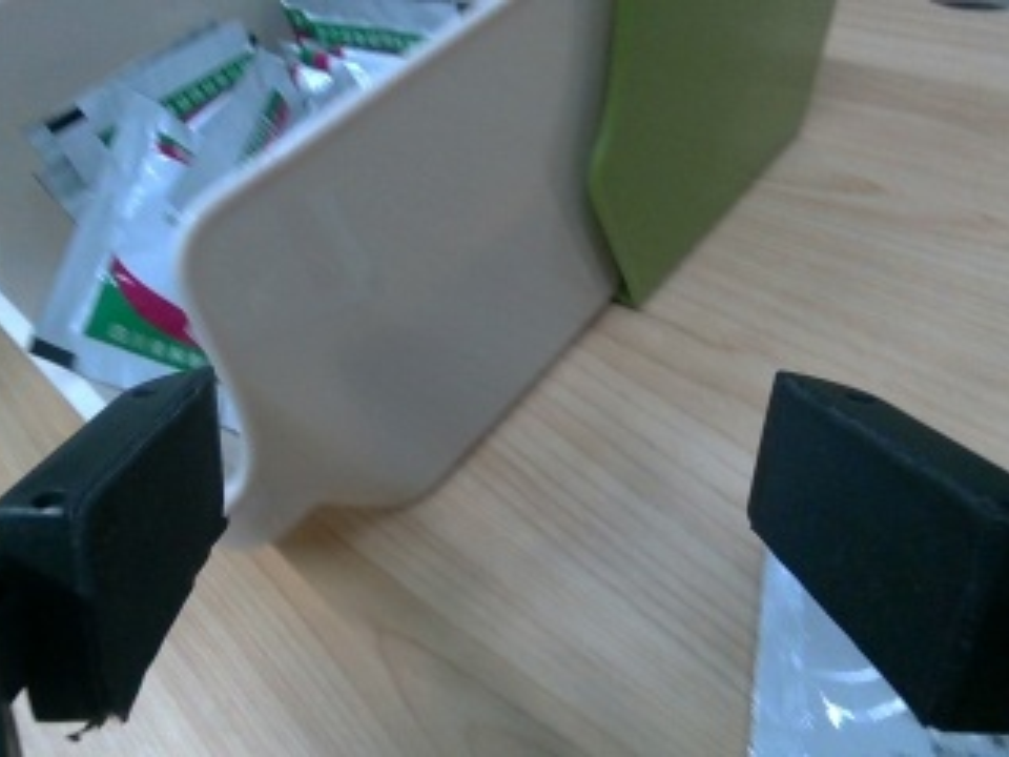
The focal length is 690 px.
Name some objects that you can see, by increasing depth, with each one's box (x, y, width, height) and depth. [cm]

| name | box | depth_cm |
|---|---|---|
| clear plastic packet | [32, 50, 271, 338] | 16.7 |
| green box | [590, 0, 242, 306] | 18.2 |
| clear plastic packet | [28, 22, 227, 199] | 20.5 |

